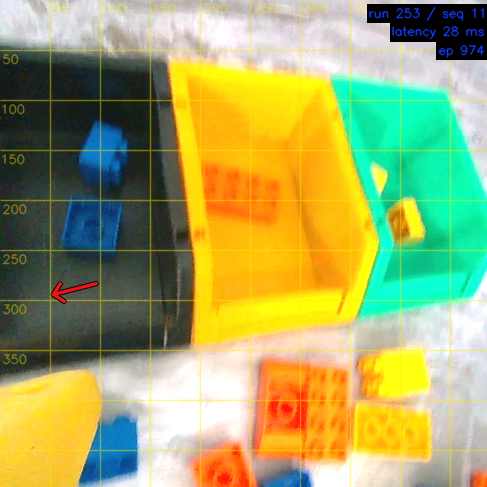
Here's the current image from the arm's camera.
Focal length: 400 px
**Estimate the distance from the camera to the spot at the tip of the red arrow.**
The spot at the tip of the red arrow sits about 25.4 centimeters away.

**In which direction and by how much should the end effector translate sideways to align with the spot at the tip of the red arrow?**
About 15.6 centimeters to the left.

